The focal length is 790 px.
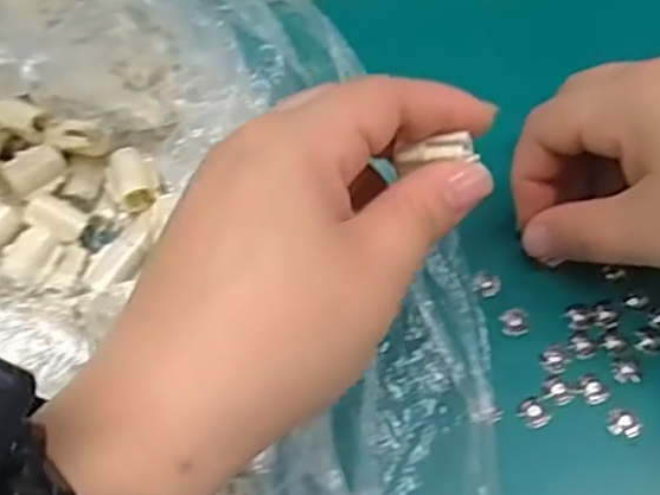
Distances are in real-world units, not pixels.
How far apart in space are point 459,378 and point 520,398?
0.026 metres

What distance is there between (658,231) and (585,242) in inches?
1.05

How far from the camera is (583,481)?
261 mm

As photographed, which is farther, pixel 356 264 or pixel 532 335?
pixel 532 335

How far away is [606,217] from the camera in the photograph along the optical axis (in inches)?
10.30

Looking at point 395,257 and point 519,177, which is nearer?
point 395,257

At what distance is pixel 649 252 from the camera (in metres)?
0.252

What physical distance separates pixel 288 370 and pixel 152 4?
0.169 meters

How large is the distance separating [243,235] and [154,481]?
0.057m

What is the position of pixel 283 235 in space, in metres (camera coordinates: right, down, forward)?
(-0.011, -0.003, 0.180)

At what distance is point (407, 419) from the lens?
0.270 metres

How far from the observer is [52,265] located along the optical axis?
28.9 cm

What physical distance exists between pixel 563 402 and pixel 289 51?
0.518 feet

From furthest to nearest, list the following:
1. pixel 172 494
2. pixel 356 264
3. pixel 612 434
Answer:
pixel 612 434 > pixel 356 264 > pixel 172 494

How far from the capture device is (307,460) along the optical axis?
10.11 inches

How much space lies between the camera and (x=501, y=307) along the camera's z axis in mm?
295

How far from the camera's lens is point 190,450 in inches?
6.69

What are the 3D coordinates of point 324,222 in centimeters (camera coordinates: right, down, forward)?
(-0.1, -0.6, 18.9)

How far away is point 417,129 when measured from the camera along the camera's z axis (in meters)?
0.224

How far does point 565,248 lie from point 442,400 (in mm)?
69

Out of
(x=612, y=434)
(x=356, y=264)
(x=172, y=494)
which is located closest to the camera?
(x=172, y=494)

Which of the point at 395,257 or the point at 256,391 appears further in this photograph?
the point at 395,257

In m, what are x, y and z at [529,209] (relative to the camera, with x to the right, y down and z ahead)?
(0.074, -0.014, 0.294)
